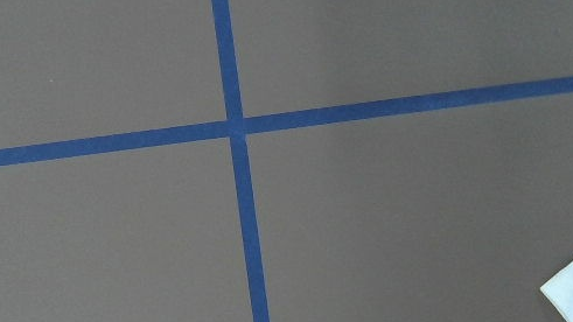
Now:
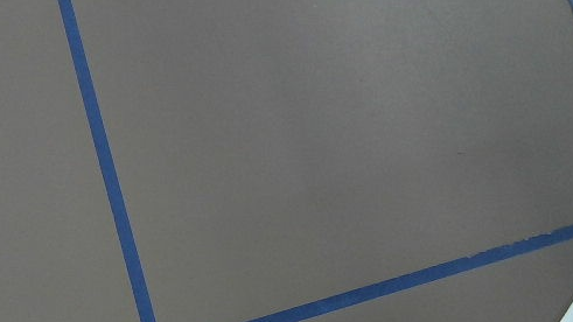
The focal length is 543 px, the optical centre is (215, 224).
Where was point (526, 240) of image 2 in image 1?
out of view
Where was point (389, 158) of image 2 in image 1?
out of view
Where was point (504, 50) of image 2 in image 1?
out of view
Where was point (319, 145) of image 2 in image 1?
out of view
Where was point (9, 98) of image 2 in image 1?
out of view
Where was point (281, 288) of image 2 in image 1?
[385, 75]
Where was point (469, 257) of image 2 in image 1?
out of view
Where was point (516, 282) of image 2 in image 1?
out of view
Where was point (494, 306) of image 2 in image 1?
out of view
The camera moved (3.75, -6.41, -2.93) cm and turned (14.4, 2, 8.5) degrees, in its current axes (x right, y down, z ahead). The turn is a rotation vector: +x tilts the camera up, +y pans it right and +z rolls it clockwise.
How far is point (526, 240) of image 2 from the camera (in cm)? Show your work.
Same point in image 1: out of view, so can't triangulate
Depth by eye ≈ 39.7 cm
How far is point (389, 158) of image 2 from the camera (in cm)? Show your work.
Same point in image 1: out of view, so can't triangulate
Depth by eye ≈ 40.6 cm
